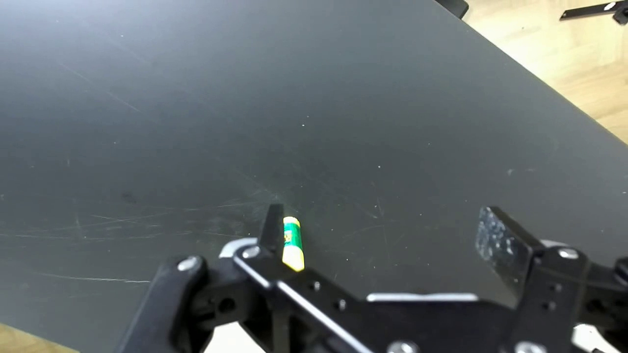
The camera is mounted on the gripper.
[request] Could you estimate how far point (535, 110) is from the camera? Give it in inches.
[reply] About 19.4 in.
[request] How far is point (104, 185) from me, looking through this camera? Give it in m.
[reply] About 0.479 m.
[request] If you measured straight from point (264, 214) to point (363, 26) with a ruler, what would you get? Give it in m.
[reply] About 0.279 m.
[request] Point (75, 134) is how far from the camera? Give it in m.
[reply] About 0.455 m.
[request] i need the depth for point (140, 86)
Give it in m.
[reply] About 0.444 m.
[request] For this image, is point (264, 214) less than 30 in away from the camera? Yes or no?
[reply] Yes.
